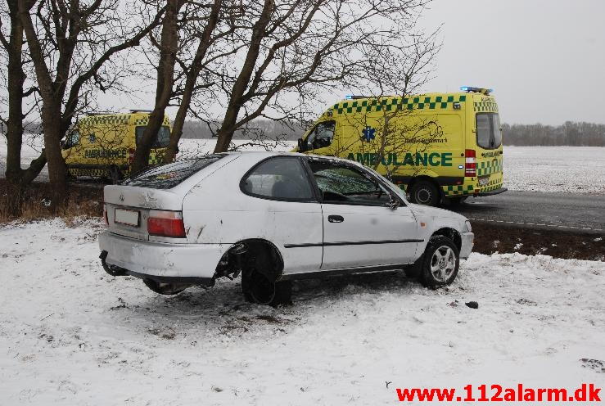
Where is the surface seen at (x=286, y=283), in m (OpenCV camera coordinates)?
(-0.16, 0.77, 5.14)

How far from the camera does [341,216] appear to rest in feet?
17.1

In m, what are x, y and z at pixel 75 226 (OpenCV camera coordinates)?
(-4.31, 0.44, 10.20)

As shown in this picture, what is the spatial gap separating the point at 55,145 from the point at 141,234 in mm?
9685

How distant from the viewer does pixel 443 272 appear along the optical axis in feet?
19.9

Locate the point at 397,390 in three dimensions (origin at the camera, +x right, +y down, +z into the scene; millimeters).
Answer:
(611, 1204, 3459)

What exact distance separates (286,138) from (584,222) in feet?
20.5

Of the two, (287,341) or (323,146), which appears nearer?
(287,341)

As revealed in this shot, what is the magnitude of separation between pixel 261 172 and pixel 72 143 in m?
12.7

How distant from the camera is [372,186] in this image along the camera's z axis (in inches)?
226

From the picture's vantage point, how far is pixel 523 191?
17.3 meters

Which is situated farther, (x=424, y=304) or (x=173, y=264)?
(x=424, y=304)

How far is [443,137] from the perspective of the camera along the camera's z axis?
11789 mm

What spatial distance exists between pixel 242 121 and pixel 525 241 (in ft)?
20.2

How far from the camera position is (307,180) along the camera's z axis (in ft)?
17.0

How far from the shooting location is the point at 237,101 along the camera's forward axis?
1140 cm

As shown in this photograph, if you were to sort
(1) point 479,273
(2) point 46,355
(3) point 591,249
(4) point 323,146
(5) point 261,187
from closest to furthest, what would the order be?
(2) point 46,355 → (5) point 261,187 → (1) point 479,273 → (3) point 591,249 → (4) point 323,146

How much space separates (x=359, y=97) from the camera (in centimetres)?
1272

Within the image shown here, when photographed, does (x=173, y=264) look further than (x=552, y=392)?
Yes

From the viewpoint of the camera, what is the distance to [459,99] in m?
11.6

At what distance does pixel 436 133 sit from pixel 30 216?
28.7 feet

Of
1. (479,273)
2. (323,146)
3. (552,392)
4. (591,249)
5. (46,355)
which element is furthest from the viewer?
(323,146)

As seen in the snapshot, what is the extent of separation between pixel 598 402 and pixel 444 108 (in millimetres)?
9157
